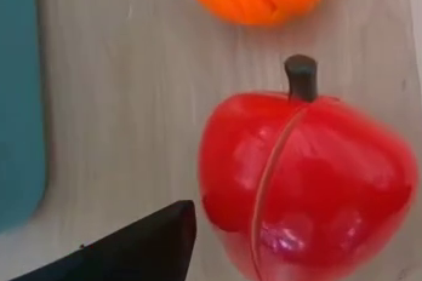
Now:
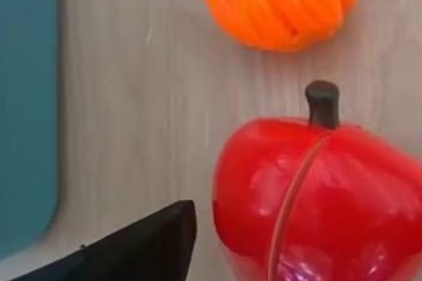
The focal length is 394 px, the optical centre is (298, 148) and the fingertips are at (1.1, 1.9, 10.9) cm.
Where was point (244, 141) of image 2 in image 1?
[227, 115]
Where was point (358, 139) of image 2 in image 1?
[335, 111]
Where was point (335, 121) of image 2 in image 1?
[313, 94]
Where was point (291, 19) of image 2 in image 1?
out of view
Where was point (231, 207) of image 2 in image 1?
[215, 178]
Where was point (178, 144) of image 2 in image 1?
[164, 117]
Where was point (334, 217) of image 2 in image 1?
[312, 185]
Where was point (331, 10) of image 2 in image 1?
out of view
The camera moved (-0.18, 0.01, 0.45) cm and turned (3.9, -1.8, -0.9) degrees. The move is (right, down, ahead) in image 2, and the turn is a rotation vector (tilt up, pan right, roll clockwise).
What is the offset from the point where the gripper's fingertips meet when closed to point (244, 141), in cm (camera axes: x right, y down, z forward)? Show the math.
In image 1: (227, 115)
Lens distortion: small
Corrected for the turn = (227, 115) rotated by (-3.9, 1.8, 0.9) degrees = (240, 141)
Shift in x = 240 - 244 = -4 px, too small to triangulate
Depth by eye ≈ 9.3 cm
Right of the camera = (x - centre x) × depth / focal length = (244 - 298) × 9.3 / 394 = -1.3 cm
Down from the camera = (y - centre y) × depth / focal length = (141 - 148) × 9.3 / 394 = -0.2 cm
Offset = (right, down, depth) - fingertips = (-1.3, -0.2, 9.3) - (1.1, 1.9, 10.9) = (-2.4, -2.1, -1.6) cm
Would the fingertips close on that exact spot? no
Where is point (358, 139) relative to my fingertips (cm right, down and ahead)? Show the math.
In image 1: (335, 111)
Lens distortion: small
Corrected for the turn = (335, 111) rotated by (-3.9, 1.8, 0.9) degrees = (348, 139)
Shift in x = 348 - 358 = -10 px
Pixels from centre = 348 - 298 = 50 px
Depth = (focal length × move right - pixels from centre × move ahead) / shift = (394 × (-0.18) - 50 × 0.45) / (-10) = (-70.92 - 22.5) / (-10) = -93.42 / (-10) = 9.3 cm
Right of the camera = (x - centre x) × depth / focal length = (358 - 298) × 9.3 / 394 = 1.4 cm
Down from the camera = (y - centre y) × depth / focal length = (139 - 148) × 9.3 / 394 = -0.2 cm
Offset = (right, down, depth) - fingertips = (1.4, -0.2, 9.3) - (1.1, 1.9, 10.9) = (0.3, -2.1, -1.6) cm
Would the fingertips close on that exact spot? no
